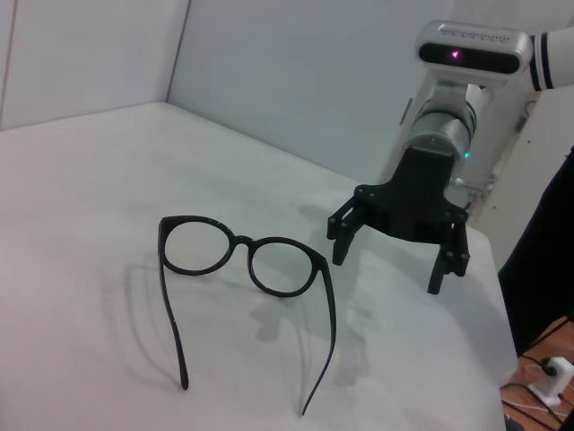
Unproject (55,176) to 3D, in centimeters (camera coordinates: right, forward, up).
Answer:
(-22.8, 55.6, 4.2)

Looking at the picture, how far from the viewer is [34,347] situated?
34.0 centimetres

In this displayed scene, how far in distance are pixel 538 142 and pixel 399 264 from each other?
1.383m

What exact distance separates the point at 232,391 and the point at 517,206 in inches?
67.29

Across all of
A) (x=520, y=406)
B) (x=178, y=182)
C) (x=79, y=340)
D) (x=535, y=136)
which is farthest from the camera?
(x=535, y=136)

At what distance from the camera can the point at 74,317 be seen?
14.82 inches

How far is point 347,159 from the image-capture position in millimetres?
897

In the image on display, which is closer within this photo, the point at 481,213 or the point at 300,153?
the point at 300,153

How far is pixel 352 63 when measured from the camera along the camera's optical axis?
2.754 ft

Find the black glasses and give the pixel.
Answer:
[243, 240]

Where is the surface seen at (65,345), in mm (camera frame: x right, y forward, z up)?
(-137, 349, -81)

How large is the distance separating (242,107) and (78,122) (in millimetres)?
291

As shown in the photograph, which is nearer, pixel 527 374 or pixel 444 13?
pixel 444 13

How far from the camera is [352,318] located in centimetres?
49.4

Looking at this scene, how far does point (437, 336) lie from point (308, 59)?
1.657 feet

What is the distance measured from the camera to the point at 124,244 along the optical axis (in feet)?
1.583

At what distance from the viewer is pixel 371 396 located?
15.82 inches

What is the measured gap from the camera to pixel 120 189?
0.580 meters
